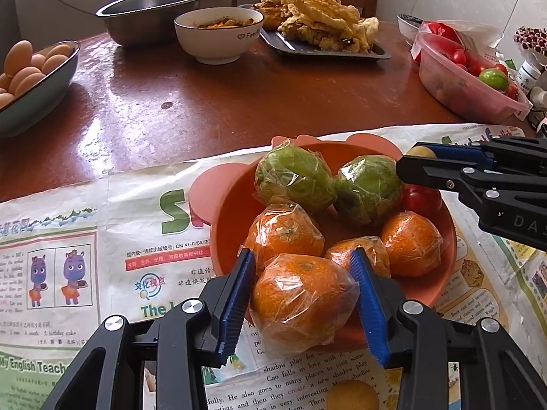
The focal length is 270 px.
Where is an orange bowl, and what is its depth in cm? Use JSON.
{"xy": [224, 195], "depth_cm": 14.9}
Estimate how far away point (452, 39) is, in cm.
38.7
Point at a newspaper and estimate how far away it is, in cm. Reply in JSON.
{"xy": [102, 272], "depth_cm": 12.7}
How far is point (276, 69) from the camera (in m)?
0.313
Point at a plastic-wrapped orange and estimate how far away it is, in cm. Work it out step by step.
Location: (282, 229)
Edges: (243, 245), (314, 224)
Apparent size = sqrt((314 - 243)^2 + (245 - 224)^2) = 74 px
Physical size: about 3.8 cm
Depth = focal length * physical size / apparent size = 270 * 3.8 / 74 = 13.9 cm
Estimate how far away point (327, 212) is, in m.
0.180
